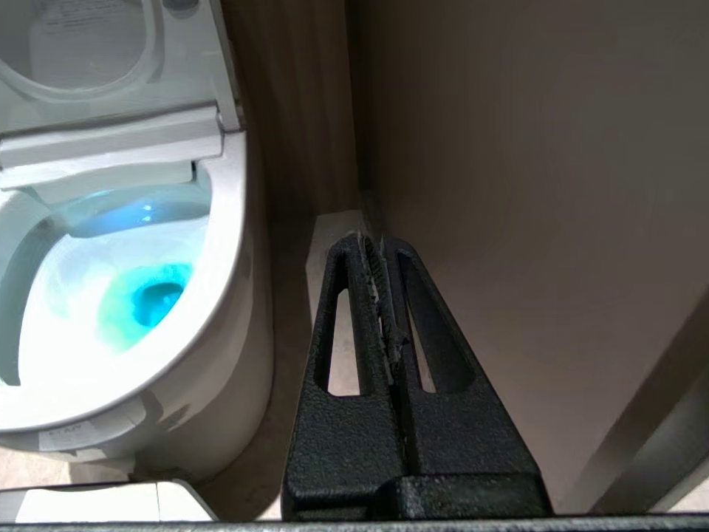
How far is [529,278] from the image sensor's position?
12.04 inches

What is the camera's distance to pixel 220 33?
62.1 cm

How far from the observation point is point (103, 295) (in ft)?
2.431

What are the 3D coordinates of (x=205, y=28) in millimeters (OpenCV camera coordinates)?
(-196, -310, 608)

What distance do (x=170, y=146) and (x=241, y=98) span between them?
134 mm

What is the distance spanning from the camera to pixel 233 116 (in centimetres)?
68.7

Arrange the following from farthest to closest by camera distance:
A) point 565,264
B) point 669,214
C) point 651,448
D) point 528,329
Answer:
point 528,329, point 565,264, point 651,448, point 669,214

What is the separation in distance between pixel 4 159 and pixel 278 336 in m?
0.551

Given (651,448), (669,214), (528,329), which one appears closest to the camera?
(669,214)

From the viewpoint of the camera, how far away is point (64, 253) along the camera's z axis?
2.366ft

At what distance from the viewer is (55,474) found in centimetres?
77.0

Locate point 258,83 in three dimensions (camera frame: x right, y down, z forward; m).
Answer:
(-0.194, -0.365, 0.937)

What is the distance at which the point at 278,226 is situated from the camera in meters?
1.203

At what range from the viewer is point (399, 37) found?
1.930ft

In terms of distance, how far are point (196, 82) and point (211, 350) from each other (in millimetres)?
389

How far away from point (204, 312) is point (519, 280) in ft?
0.998

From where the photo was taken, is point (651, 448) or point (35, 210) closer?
point (651, 448)

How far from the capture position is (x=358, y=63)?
0.930 m

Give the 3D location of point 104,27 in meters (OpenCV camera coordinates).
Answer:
(-0.359, -0.341, 0.656)

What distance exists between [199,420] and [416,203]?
40.9 centimetres

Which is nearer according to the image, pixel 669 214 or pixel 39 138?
pixel 669 214

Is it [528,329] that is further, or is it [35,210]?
[35,210]

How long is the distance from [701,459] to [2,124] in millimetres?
825
